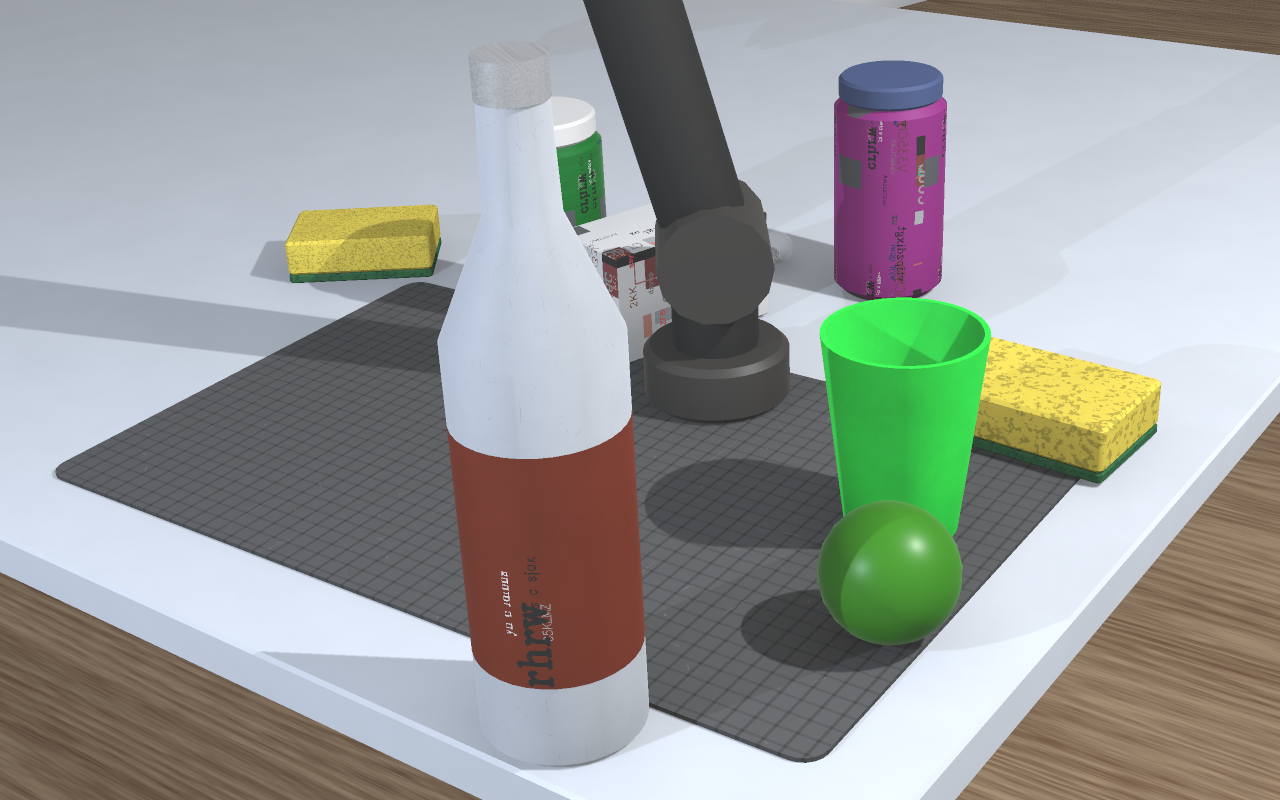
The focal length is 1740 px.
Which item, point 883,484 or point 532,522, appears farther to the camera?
point 883,484

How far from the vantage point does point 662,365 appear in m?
1.02

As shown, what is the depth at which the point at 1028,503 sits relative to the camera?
920mm

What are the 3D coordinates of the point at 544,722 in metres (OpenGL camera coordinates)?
(-0.040, -0.136, -0.736)

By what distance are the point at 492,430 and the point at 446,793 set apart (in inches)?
43.06

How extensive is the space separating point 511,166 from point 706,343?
0.38m

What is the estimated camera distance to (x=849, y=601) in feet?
2.57

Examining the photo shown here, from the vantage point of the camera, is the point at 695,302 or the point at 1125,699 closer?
the point at 695,302

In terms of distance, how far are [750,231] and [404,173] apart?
556 millimetres

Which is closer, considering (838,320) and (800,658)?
(800,658)

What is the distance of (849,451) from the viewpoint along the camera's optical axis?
34.18 inches

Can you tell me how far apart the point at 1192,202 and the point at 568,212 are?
49.9cm

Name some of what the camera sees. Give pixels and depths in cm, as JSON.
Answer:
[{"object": "bottle", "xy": [541, 446], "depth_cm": 67.5}, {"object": "ball", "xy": [889, 573], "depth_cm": 77.3}]

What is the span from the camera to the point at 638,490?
3.128ft

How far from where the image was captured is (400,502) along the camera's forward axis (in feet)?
3.13

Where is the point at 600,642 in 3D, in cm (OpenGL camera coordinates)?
(-1.6, -10.1, -72.4)

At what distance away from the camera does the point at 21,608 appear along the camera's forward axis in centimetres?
203.2

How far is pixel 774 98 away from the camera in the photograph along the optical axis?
1587mm
